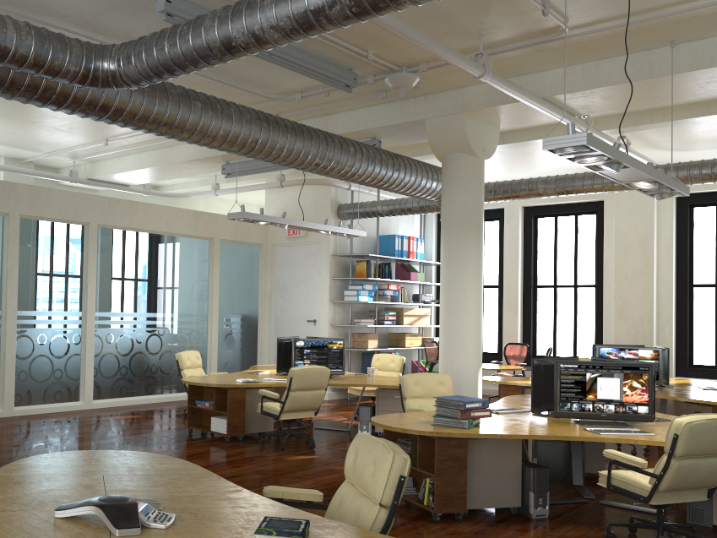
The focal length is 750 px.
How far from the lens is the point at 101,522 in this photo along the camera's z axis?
9.97 feet

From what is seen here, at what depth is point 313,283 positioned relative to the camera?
48.3 feet

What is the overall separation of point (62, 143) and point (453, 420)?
8.67 m

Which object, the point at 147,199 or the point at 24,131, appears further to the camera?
the point at 147,199

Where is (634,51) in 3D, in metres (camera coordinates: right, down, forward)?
(2.77, -2.24, 8.59)

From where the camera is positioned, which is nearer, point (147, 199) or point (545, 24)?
point (545, 24)

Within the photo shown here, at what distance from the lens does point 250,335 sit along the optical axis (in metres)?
15.0

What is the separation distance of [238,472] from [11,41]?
185 inches

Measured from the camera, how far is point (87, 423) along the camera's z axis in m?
10.0

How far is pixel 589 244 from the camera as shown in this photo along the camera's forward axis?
2232cm

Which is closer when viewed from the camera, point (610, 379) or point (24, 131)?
point (610, 379)

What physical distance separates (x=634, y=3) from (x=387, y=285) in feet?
27.8

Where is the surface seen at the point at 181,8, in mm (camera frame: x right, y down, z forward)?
(-1535, -2302, 6477)

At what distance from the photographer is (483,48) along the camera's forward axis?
8282 millimetres

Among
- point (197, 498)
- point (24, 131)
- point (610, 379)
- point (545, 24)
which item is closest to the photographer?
point (197, 498)

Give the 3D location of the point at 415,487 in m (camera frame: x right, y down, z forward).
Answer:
(0.48, 1.91, 6.77)

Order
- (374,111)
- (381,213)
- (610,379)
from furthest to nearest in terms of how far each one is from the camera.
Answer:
(381,213) → (374,111) → (610,379)

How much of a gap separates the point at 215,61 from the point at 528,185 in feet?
25.6

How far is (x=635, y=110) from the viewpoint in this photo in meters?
11.0

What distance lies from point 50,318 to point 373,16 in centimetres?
839

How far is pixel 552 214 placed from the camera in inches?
650

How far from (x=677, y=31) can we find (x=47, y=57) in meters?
6.02

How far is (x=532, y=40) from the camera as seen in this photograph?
8022 mm
